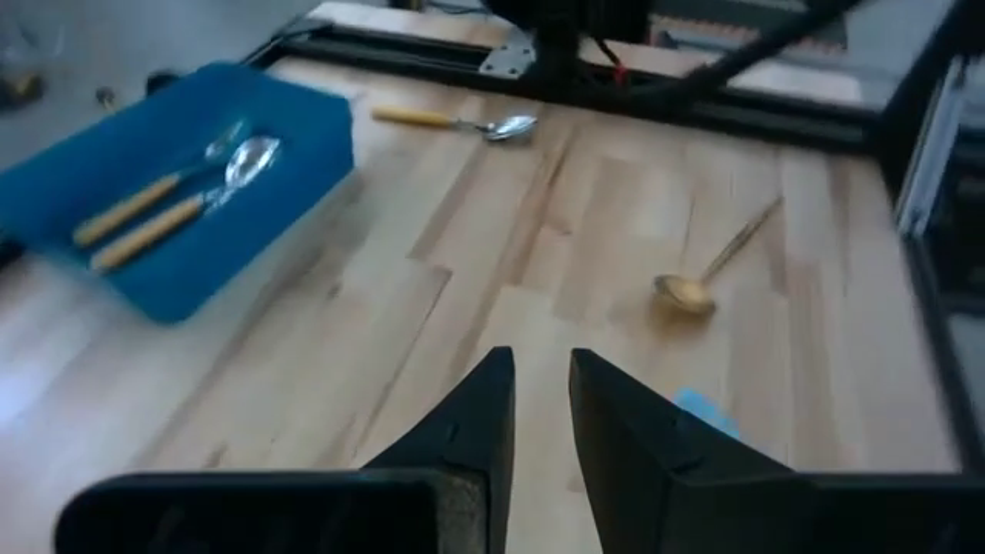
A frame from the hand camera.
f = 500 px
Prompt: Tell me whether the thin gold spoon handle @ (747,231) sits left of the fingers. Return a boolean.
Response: False

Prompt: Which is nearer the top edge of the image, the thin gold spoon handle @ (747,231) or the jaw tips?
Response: The thin gold spoon handle @ (747,231)

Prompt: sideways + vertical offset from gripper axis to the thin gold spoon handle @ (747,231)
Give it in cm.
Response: 21.4 to the right, 5.5 down

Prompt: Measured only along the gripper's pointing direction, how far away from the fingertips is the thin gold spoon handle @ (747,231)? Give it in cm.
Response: 34.0

